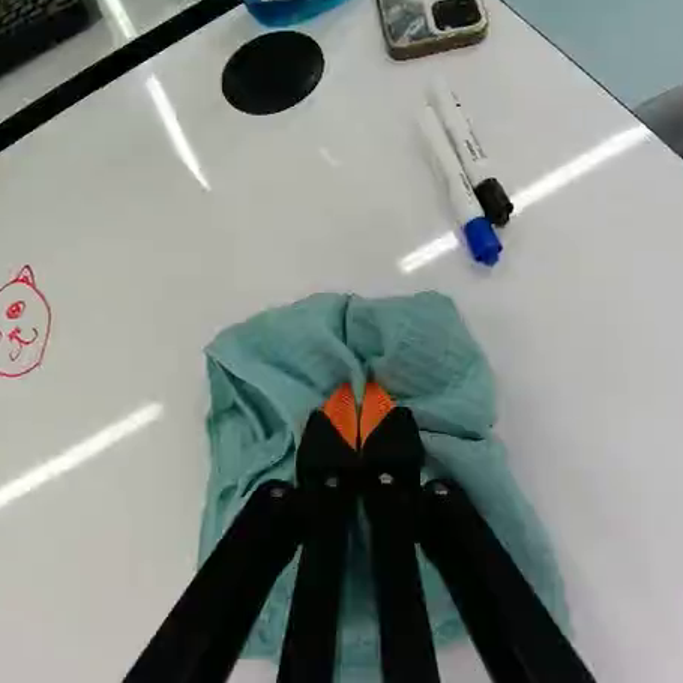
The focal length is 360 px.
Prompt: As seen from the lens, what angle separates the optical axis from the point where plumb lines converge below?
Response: Approximately 18°

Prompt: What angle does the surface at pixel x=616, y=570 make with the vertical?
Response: Approximately 90°

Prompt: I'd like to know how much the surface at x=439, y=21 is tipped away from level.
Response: Approximately 1°

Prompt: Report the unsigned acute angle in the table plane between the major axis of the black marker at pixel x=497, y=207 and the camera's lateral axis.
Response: Approximately 74°

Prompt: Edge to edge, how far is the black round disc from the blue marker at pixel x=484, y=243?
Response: Approximately 10.1cm

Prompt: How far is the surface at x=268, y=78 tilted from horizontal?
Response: Approximately 1°

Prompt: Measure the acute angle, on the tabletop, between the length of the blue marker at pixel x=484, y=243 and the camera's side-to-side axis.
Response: Approximately 73°

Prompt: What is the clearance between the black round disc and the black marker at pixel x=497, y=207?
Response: Approximately 9.6cm

